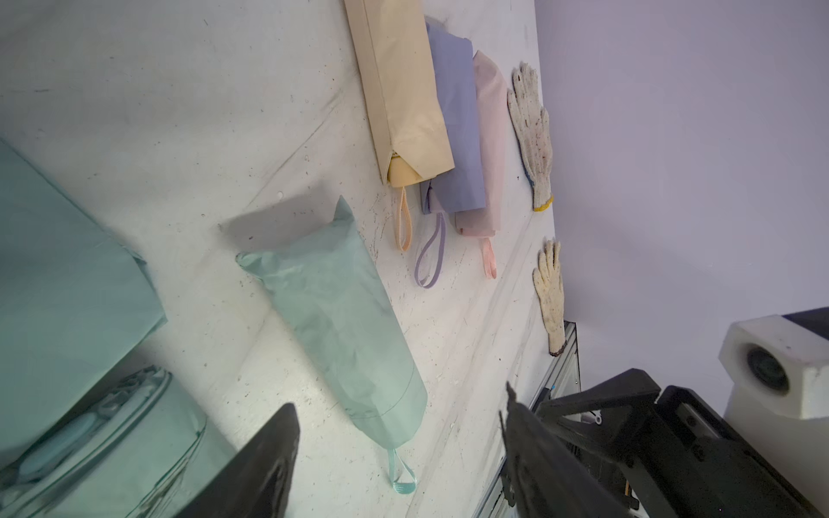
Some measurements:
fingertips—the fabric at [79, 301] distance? Around 14.1 cm.
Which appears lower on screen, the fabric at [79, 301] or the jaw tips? The jaw tips.
